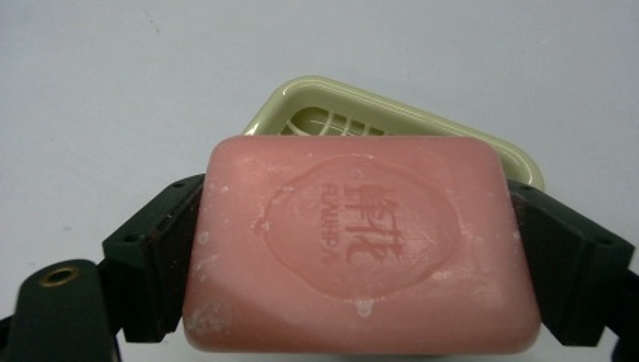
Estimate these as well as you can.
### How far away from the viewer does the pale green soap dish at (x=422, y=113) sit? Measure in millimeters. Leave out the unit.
143

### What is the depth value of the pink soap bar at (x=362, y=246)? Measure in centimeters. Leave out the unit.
6.9

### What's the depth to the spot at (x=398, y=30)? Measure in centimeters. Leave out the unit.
21.2

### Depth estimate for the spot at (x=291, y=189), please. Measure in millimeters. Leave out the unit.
76

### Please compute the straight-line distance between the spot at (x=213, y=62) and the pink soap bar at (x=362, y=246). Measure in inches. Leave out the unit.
7.6

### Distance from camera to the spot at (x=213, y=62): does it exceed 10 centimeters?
yes

